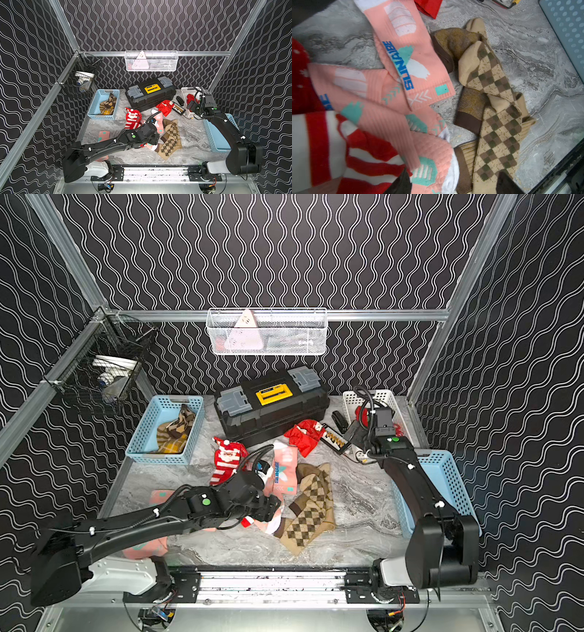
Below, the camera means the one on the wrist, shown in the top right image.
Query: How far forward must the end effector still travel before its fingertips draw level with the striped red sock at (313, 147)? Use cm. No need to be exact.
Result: Close to 4 centimeters.
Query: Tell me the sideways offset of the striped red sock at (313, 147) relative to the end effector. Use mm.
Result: 146 millimeters left, approximately.
